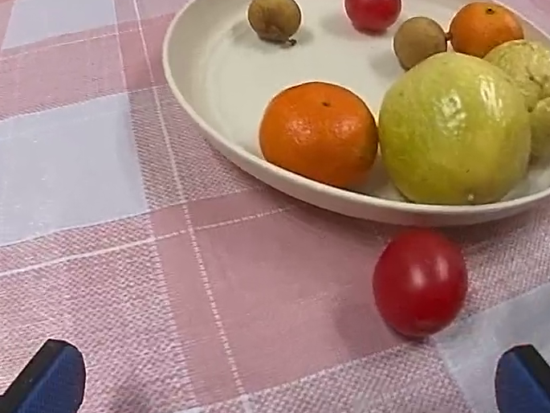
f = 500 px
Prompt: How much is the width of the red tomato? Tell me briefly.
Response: Maybe 0.028 m.

